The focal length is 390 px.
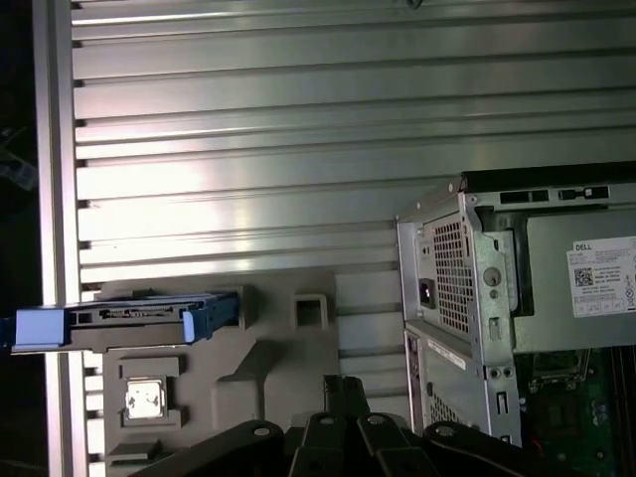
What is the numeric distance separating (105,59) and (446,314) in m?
0.394

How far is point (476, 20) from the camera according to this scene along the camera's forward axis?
0.390 meters

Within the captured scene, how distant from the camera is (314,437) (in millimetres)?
99

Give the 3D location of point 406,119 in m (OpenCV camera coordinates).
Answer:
(0.087, -0.121, 0.384)

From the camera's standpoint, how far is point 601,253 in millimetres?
220

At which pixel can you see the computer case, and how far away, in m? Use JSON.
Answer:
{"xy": [448, 269], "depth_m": 0.281}

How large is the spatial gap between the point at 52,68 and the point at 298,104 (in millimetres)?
244

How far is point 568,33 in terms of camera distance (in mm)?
391

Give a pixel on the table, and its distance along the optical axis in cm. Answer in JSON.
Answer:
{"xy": [247, 148], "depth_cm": 38.0}

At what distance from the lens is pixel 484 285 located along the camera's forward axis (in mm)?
204

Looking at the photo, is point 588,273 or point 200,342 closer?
point 588,273

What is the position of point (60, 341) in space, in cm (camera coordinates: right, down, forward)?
(-14.0, 5.3, 21.1)

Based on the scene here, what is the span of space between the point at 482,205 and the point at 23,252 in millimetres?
1358

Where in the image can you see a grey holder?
[268,357]

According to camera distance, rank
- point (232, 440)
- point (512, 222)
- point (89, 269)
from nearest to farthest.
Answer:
point (232, 440)
point (512, 222)
point (89, 269)

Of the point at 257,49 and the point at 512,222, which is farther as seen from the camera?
the point at 257,49

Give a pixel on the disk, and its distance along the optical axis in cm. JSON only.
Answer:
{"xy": [129, 319], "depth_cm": 21.7}

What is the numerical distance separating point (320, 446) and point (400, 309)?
291mm

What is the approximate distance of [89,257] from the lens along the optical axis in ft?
1.217

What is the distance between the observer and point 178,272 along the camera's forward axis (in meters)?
0.372

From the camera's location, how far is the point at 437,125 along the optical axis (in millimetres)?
384
